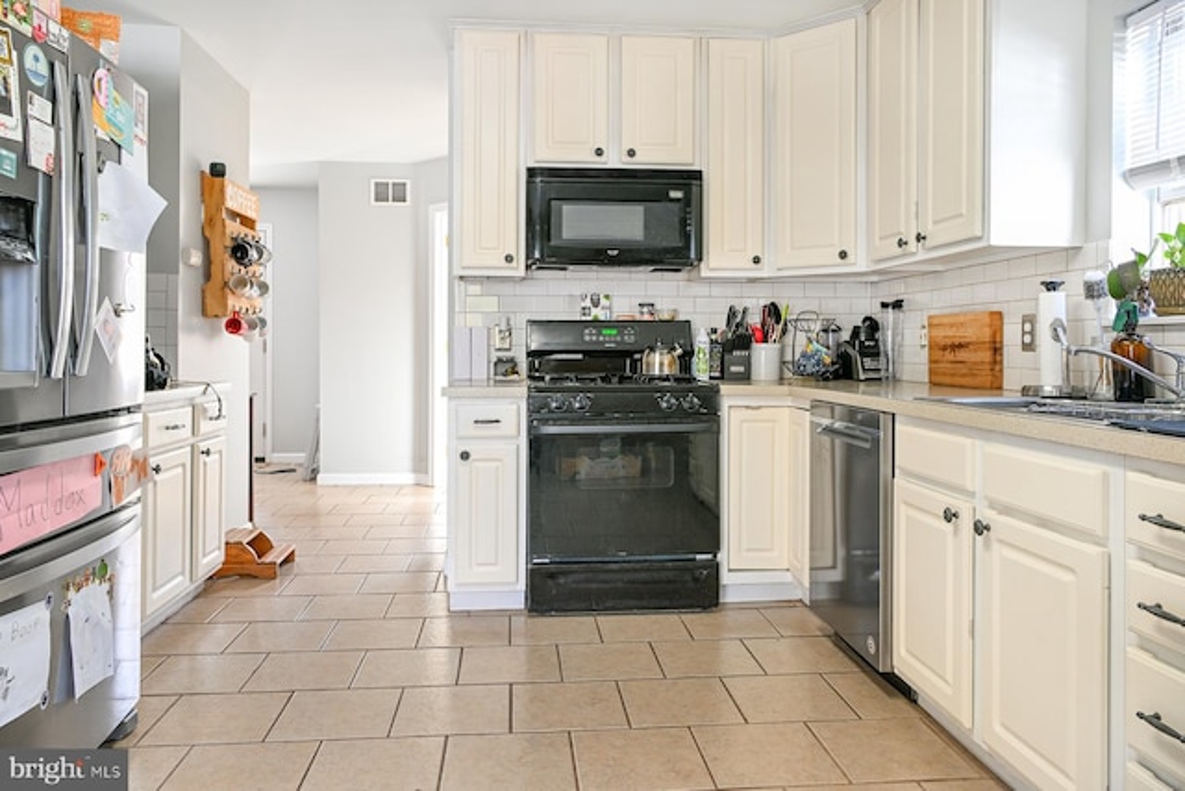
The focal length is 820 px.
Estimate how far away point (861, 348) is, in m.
3.543
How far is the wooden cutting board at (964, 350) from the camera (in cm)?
301.2
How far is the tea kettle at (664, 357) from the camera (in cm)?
363.9
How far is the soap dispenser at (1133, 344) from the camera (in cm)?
210.2
